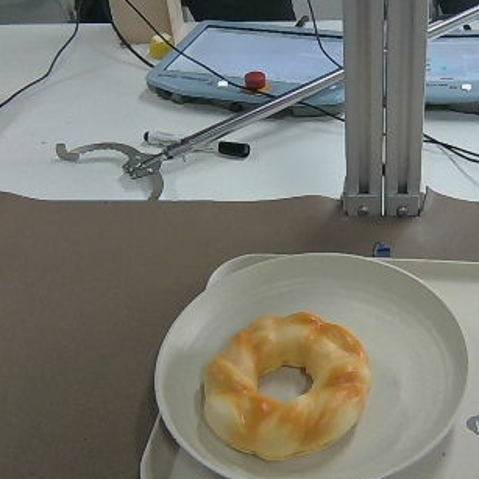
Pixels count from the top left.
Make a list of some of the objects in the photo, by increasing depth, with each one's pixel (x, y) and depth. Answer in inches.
- bread ring: [337, 364], 17.6 in
- metal clamp: [138, 164], 34.4 in

